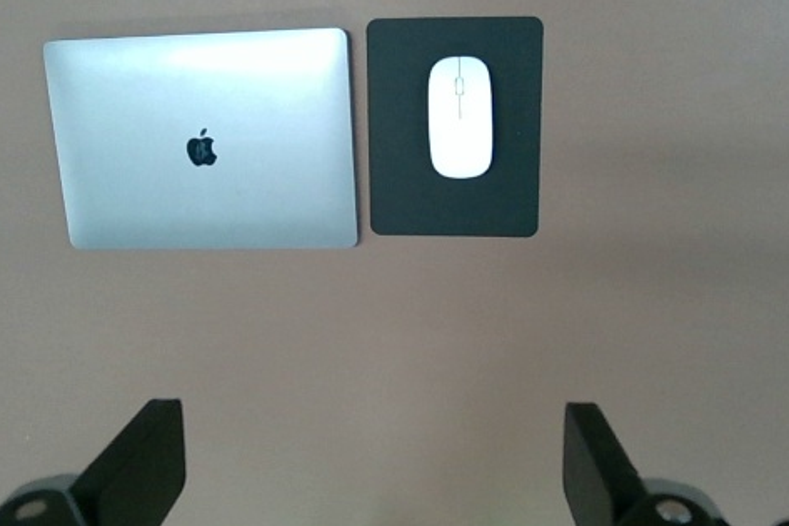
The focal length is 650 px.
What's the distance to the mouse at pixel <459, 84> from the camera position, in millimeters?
589
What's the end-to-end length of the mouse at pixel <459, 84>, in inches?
4
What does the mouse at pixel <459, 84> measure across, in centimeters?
6
